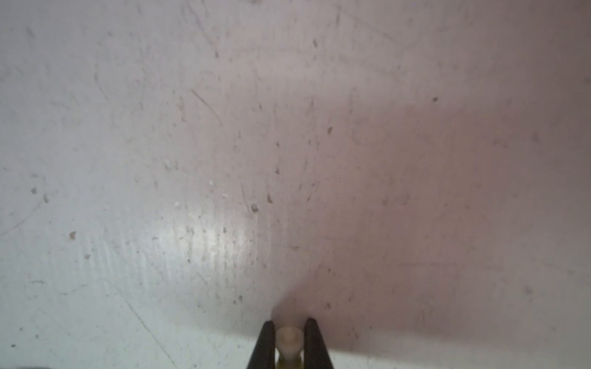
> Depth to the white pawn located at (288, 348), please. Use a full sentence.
The scene depth at the white pawn located at (288, 348) is 8.8 cm.
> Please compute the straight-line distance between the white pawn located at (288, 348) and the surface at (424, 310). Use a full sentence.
Measured point to point, the white pawn located at (288, 348) and the surface at (424, 310) are 5.3 cm apart.
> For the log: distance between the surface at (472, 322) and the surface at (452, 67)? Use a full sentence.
The real-world distance between the surface at (472, 322) and the surface at (452, 67) is approximately 8.5 cm.
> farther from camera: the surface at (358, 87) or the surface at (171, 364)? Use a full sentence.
Of the surface at (358, 87) and the surface at (171, 364), the one sitting further away is the surface at (171, 364).
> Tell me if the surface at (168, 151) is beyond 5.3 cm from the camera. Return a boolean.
True
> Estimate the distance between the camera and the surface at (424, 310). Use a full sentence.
In camera coordinates, the surface at (424, 310) has a depth of 9.1 cm.
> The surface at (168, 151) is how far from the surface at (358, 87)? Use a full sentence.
The distance of the surface at (358, 87) from the surface at (168, 151) is about 6.4 cm.
